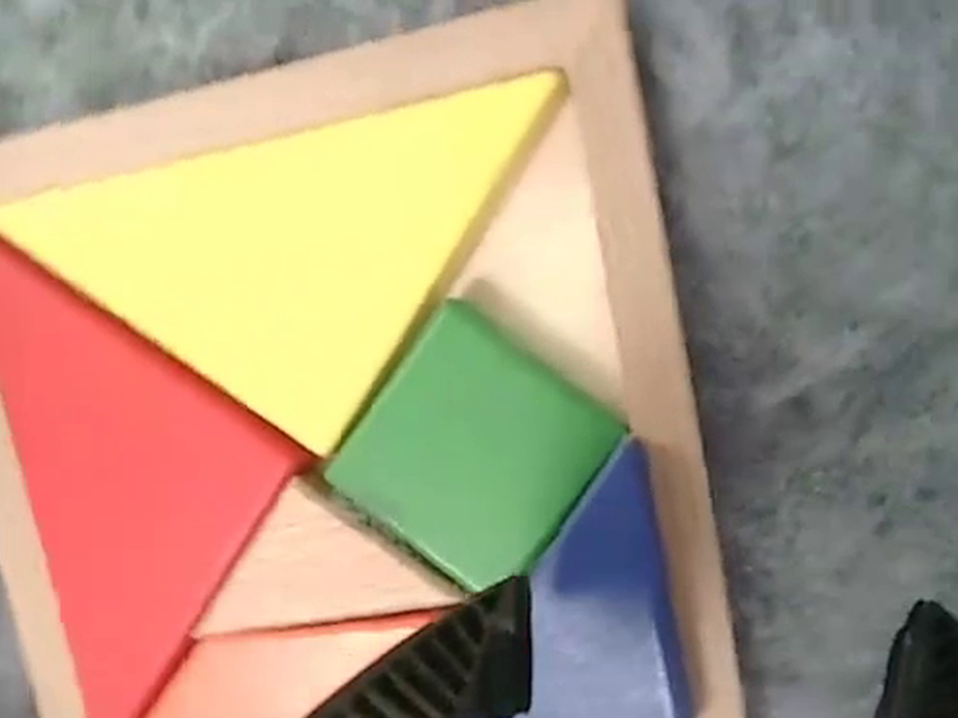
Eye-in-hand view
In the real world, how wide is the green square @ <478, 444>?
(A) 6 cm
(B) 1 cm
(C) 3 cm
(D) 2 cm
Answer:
(C) 3 cm
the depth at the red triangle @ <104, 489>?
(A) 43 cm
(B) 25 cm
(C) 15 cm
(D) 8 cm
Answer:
(C) 15 cm
